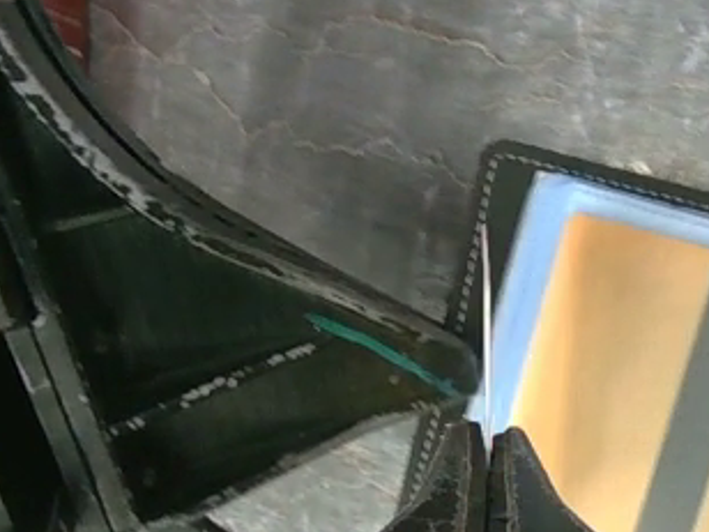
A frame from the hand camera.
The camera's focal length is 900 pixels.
[request] What is the depth separation between the spot at (217, 487) and the spot at (61, 26), the farther of the two (mm)? Digits only.
[reply] 106
[request] How far away from the viewer does the spot at (516, 49) sit (mm)? Digits only.
[reply] 231
[request] From this vantage point, how far off is the spot at (199, 406) (mm)? Digits only.
[reply] 186
[request] Between the spot at (700, 342) and the spot at (466, 67), what's closest to the camera?
[reply] spot at (700, 342)
[request] Is the separation between the spot at (562, 70) and the camera under 93 mm?
[reply] No
